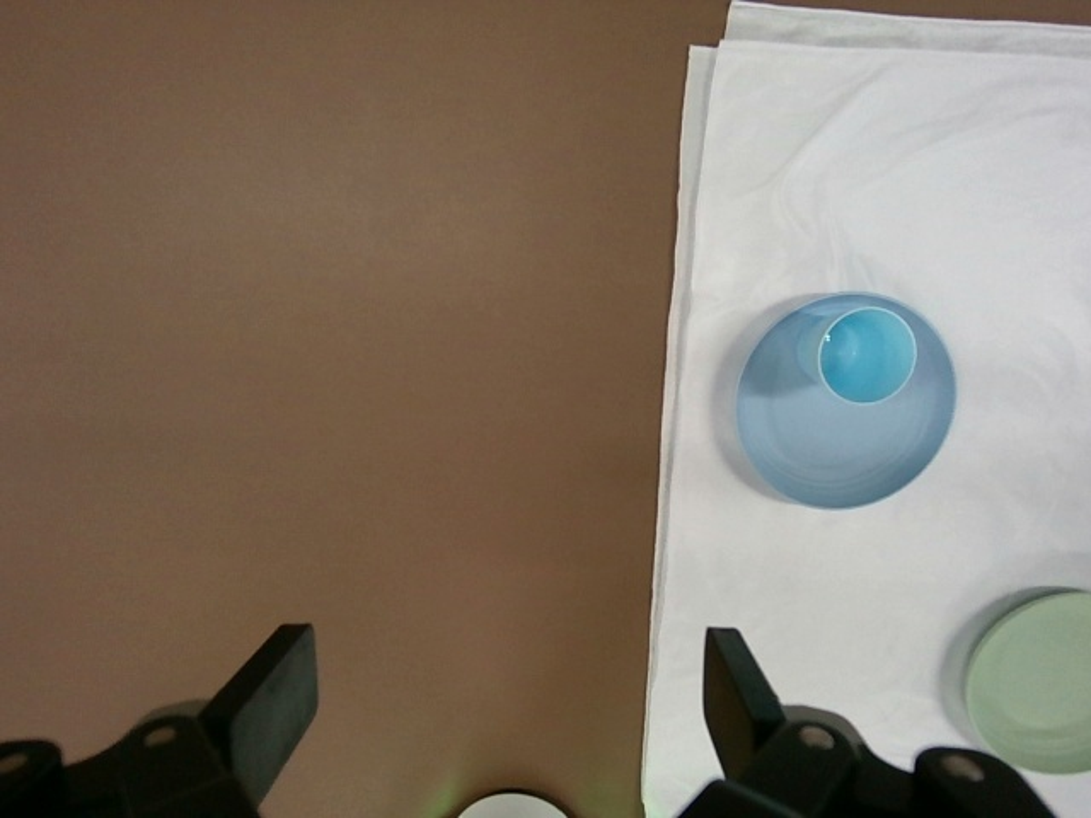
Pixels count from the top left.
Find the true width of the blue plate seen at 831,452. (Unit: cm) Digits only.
19.8

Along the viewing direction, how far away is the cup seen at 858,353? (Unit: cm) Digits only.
57.7

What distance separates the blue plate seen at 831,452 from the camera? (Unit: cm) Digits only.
61.7

